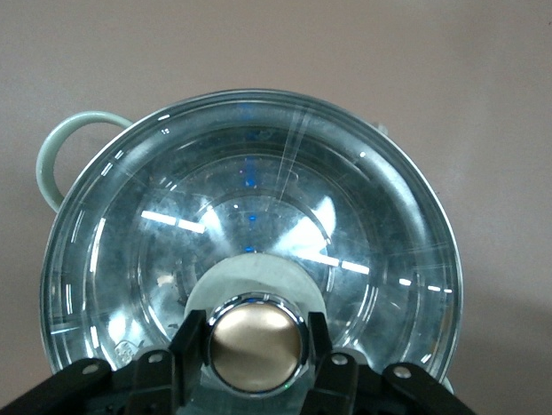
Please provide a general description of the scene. A round piece of cookware with a transparent lid rests on a plain brownish surface, viewed from above. Black gripper parts extend into the bottom of the view on either side of the lid's round, gold-toned knob, and bright light reflections appear across the lid.
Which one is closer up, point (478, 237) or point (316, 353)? point (316, 353)
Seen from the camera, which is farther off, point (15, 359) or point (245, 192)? point (15, 359)
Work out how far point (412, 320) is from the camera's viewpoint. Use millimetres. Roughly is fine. 206 mm
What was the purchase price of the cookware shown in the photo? The purchase price cannot be determined from the photo.
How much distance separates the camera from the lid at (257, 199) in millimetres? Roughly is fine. 215 mm
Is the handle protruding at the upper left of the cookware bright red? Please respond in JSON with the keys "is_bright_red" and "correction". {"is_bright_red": false, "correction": "The handle at the upper left is a pale greenish white, not bright red."}
